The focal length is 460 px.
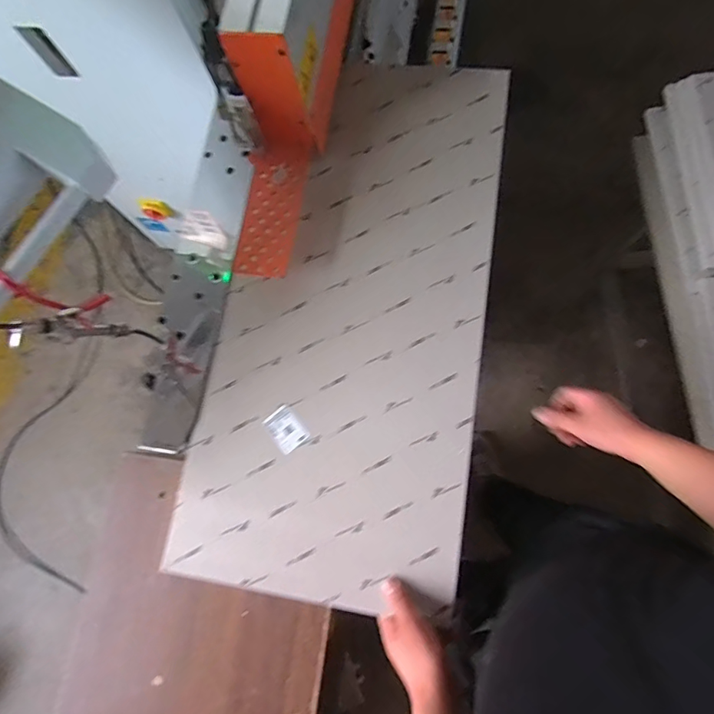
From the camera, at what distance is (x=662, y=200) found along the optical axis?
960 millimetres

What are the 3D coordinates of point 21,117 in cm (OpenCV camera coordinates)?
(-37.0, -26.4, 50.2)

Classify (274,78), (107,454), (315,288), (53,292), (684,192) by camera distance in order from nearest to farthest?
(274,78) < (315,288) < (684,192) < (107,454) < (53,292)

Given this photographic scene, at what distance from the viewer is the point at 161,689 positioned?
61.9 centimetres

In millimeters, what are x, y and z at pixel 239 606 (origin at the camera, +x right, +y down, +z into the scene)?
(-162, 345, 629)

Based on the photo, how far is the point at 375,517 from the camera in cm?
61.8

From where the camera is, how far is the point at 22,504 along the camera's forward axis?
1.562 meters

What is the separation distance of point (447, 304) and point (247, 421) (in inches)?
13.31

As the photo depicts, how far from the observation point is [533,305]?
5.558 feet

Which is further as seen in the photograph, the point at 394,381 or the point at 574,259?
the point at 574,259

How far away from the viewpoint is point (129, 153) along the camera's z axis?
108.0 centimetres

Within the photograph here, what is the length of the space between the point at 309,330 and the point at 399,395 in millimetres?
168

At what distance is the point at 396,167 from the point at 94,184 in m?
0.439

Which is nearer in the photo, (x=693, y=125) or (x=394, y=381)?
(x=394, y=381)

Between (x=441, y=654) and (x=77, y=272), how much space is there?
6.178ft

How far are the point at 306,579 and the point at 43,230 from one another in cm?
52.9

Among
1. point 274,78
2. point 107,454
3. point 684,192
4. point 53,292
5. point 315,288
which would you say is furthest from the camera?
point 53,292

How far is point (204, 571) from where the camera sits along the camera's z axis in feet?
2.047

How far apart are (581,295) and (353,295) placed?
3.920ft

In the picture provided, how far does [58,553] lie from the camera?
1.559 m

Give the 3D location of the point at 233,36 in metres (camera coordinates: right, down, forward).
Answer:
(-0.148, -0.384, 0.546)

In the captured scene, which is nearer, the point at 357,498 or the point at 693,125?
the point at 357,498

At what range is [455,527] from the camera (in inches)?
23.60
